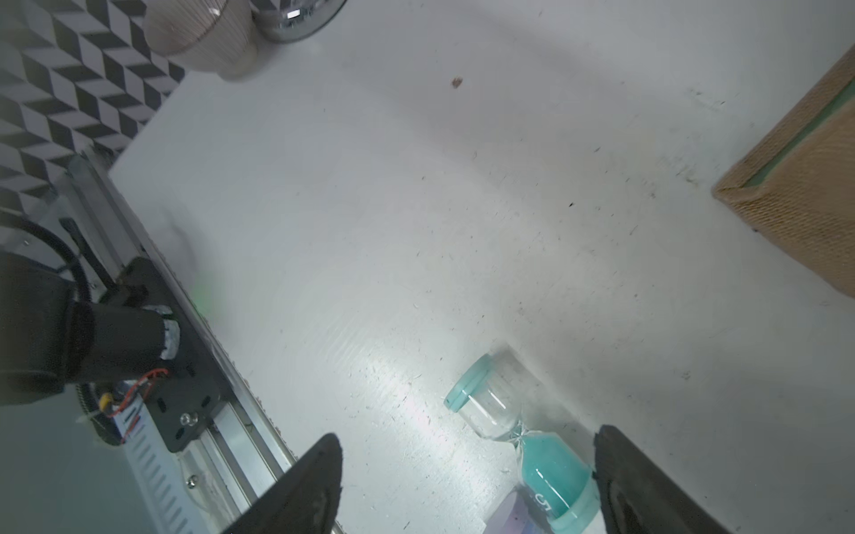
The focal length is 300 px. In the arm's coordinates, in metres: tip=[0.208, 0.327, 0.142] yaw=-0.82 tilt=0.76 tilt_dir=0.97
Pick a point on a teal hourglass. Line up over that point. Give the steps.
Teal hourglass: at (545, 467)
Where the gripper would land: (478, 400)
Offset right in the picture: about 0.039 m
Offset up in the picture: about -0.033 m
Picture right, in the arm's axes = (cos(yaw), sin(yaw)) = (cos(-0.82), sin(-0.82)) = (0.682, -0.731)
Picture up, in the arm's axes = (-sin(yaw), cos(yaw)) = (0.731, 0.682)
Move = offset right * picture right + offset up * picture up = 0.039 * (0.682, -0.731) + (-0.033) * (0.731, 0.682) = (0.002, -0.051) m
New position = tip + move = (0.208, 0.327) + (0.002, -0.051) = (0.210, 0.276) m
Length of the move = sqrt(0.002^2 + (-0.051)^2) = 0.051 m
Lined up already (within 0.02 m)? 0.051 >= 0.02, so no
